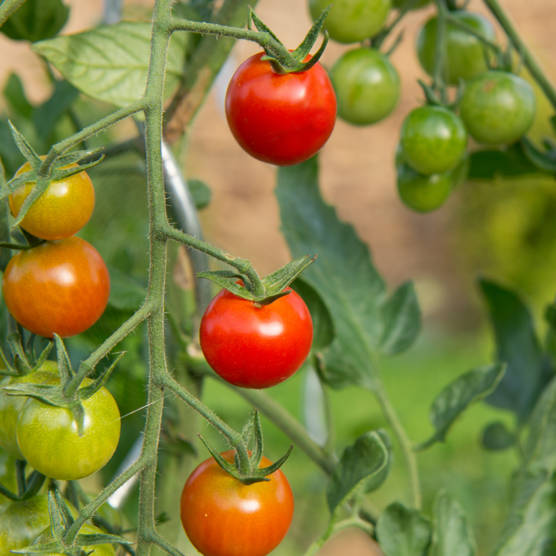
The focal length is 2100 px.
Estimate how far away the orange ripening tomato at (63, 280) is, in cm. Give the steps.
Opposite edges: (2, 286), (110, 286)
True size ≈ 2.8 cm
Size in the image = 110 − 2 = 108 px
Distance from the camera = focal length × true size ÷ size in the image = 2100 × 2.8 ÷ 108 = 54.4 cm
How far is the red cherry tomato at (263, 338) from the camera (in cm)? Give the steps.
Opposite edges: (199, 338), (312, 338)
True size ≈ 2.9 cm
Size in the image = 312 − 199 = 113 px
Distance from the camera = focal length × true size ÷ size in the image = 2100 × 2.9 ÷ 113 = 53.9 cm
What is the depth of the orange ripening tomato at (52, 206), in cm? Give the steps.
Opposite edges: (11, 212), (95, 194)
True size ≈ 2.2 cm
Size in the image = √((95 − 11)² + (212 − 194)²) = 86 px
Distance from the camera = focal length × true size ÷ size in the image = 2100 × 2.2 ÷ 86 = 53.7 cm
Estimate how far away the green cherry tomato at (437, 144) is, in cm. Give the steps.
Opposite edges: (428, 104), (428, 174)
True size ≈ 2.2 cm
Size in the image = 174 − 104 = 70 px
Distance from the camera = focal length × true size ÷ size in the image = 2100 × 2.2 ÷ 70 = 66.0 cm
